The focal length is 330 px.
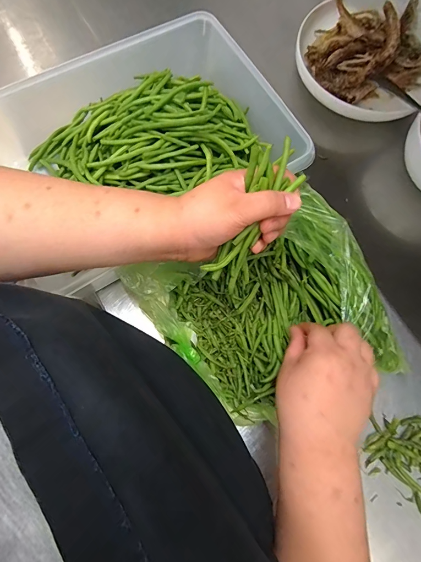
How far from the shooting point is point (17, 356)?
174 millimetres

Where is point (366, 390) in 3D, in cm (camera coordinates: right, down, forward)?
(13.5, 9.4, 29.9)

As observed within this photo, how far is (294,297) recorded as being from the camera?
40.0 cm

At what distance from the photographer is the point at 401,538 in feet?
1.29

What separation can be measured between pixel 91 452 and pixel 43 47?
651mm

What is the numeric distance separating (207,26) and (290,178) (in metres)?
0.31

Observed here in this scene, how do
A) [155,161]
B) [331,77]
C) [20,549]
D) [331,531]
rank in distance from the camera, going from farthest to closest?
[331,77] > [155,161] > [331,531] > [20,549]

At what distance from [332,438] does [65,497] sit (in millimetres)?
204

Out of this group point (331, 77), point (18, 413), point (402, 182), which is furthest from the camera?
point (402, 182)

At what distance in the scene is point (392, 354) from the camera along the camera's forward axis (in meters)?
0.39

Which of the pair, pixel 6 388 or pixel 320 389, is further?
pixel 320 389

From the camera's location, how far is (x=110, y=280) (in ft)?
1.39

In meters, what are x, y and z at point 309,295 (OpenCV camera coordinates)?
(0.118, 0.016, 0.403)

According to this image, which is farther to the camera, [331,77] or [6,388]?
[331,77]

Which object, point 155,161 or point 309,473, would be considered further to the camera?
point 155,161

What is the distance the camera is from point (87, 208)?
27.9cm

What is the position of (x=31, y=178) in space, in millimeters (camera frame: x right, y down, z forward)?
(-157, -90, 280)

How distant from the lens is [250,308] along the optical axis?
400 millimetres

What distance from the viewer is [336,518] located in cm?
26.2

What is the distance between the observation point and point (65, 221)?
274 mm

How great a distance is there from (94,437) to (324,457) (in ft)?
0.60

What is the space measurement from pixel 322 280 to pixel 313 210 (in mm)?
84

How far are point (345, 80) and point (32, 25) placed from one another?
506 millimetres
